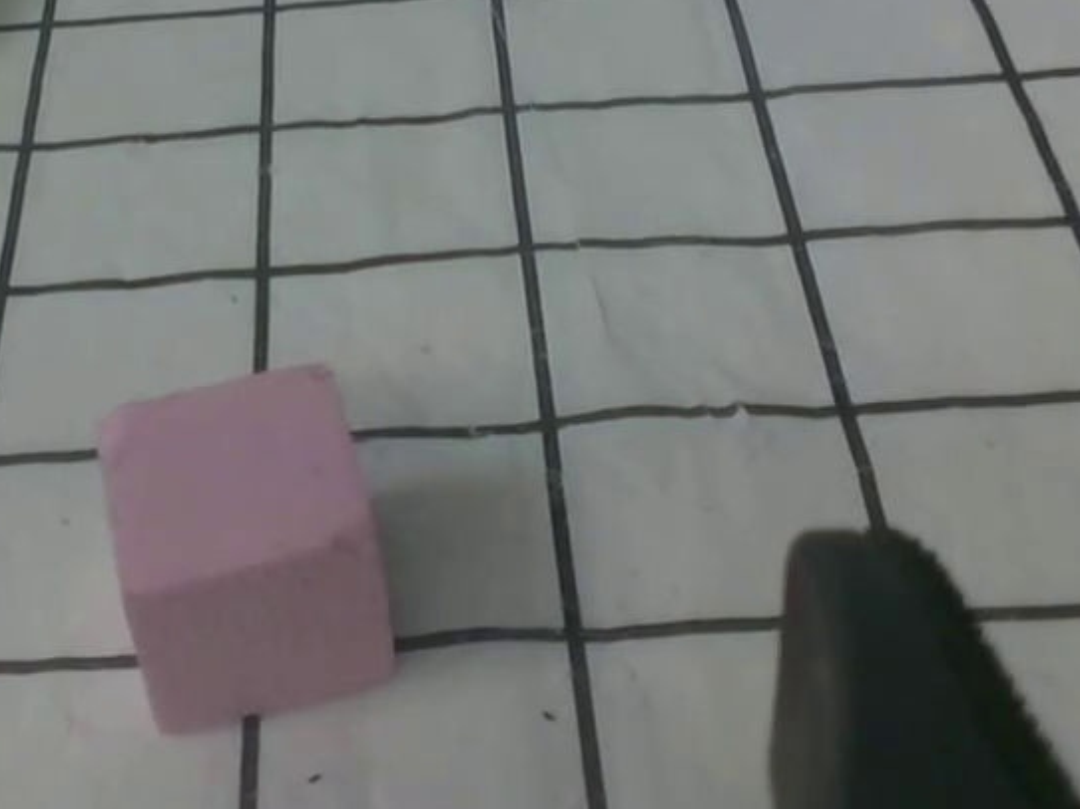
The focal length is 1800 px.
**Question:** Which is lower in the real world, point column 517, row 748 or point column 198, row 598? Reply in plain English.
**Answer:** The one that's lower is point column 517, row 748.

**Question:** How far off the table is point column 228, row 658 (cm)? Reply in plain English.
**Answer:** Relative to the table, the height of point column 228, row 658 is 1.8 cm.

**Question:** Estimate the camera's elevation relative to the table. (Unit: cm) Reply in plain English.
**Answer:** The lens's height over the table is 23.1 cm.

